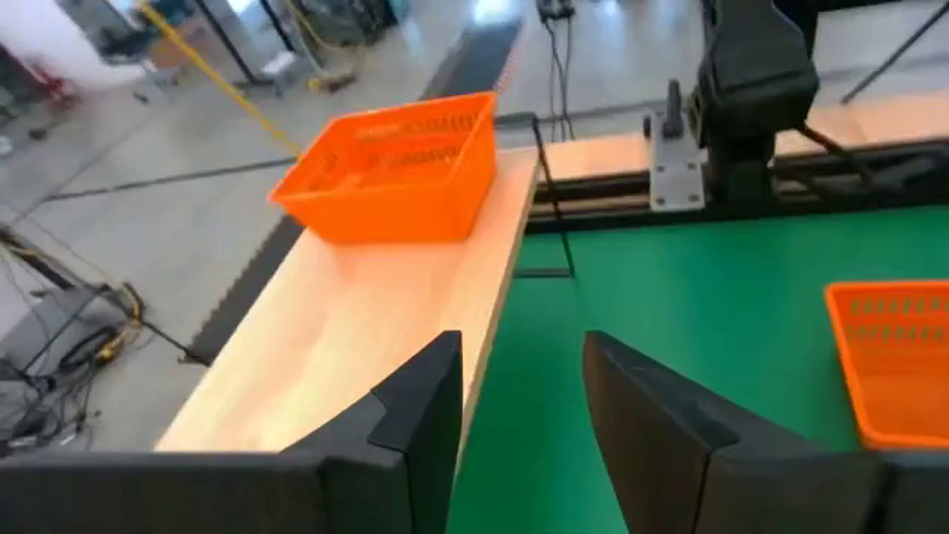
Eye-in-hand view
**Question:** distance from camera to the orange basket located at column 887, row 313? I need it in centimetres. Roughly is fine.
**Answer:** Depth: 31 cm.

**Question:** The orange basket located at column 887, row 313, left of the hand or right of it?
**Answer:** Looks like right.

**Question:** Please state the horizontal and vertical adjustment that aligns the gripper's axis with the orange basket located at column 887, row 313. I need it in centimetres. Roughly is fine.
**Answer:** Shift 26 cm right and 8 cm down.

